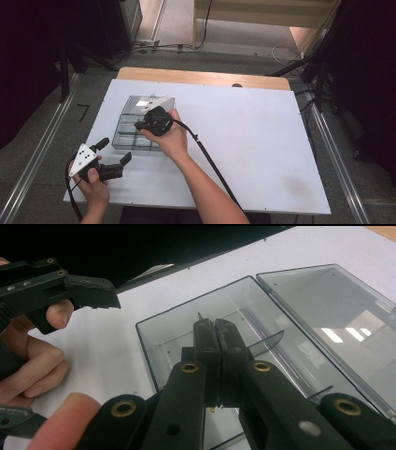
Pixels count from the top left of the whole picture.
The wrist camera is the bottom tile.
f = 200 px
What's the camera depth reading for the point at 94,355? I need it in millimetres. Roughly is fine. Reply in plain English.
The point at 94,355 sits about 233 mm away.
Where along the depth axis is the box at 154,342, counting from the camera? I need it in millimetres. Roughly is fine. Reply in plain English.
About 214 mm from the camera.
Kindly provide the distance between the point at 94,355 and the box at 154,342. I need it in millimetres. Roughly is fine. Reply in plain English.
They're about 77 mm apart.
